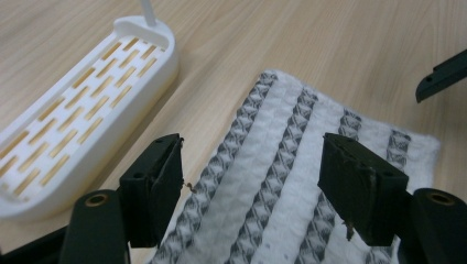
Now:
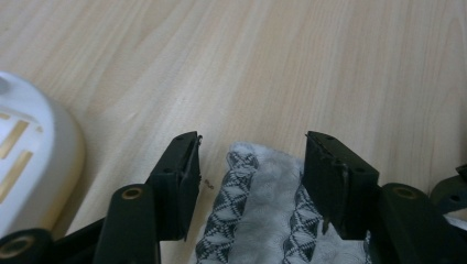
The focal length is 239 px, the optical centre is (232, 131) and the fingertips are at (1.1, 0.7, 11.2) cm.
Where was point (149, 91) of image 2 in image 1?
[217, 44]
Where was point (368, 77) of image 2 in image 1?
[357, 51]
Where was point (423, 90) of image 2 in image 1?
[397, 62]
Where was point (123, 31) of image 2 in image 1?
[206, 14]
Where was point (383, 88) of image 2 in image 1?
[368, 58]
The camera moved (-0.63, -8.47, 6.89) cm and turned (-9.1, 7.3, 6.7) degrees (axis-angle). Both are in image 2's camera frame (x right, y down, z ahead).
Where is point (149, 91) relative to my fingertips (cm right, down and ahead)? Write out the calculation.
In image 1: (217, 44)
Lens distortion: small
Corrected for the turn = (217, 44) rotated by (9.1, -7.3, -6.7) degrees = (170, 0)
Shift in y = 0 - 91 = -91 px
Pixels from centre = 0 - 131 = -131 px
Depth = (focal length * move down - pixels from centre * move ahead) / shift = (239 * (-8.47) - (-131) * 6.89) / (-91) = (-2024.33 - (-902.59)) / (-91) = -1121.74 / (-91) = 12.3 cm
Right of the camera = (x - centre x) * depth / focal length = (149 - 232) * 12.3 / 239 = -4.3 cm
Down from the camera = (y - centre y) * depth / focal length = (91 - 131) * 12.3 / 239 = -2.1 cm
From the fingertips = (right, down, depth) - fingertips = (-4.3, -2.1, 12.3) - (1.1, 0.7, 11.2) = (-5.4, -2.8, 1.1) cm
Between the fingers? no
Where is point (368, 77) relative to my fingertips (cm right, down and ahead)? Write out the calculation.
In image 1: (357, 51)
Lens distortion: small
Corrected for the turn = (357, 51) rotated by (9.1, -7.3, -6.7) degrees = (316, -1)
Shift in y = -1 - 77 = -78 px
Pixels from centre = -1 - 131 = -132 px
Depth = (focal length * move down - pixels from centre * move ahead) / shift = (239 * (-8.47) - (-132) * 6.89) / (-78) = (-2024.33 - (-909.48)) / (-78) = -1114.85 / (-78) = 14.3 cm
Right of the camera = (x - centre x) * depth / focal length = (368 - 232) * 14.3 / 239 = 8.1 cm
Down from the camera = (y - centre y) * depth / focal length = (77 - 131) * 14.3 / 239 = -3.2 cm
From the fingertips = (right, down, depth) - fingertips = (8.1, -3.2, 14.3) - (1.1, 0.7, 11.2) = (7.0, -3.9, 3.1) cm
Between the fingers? no
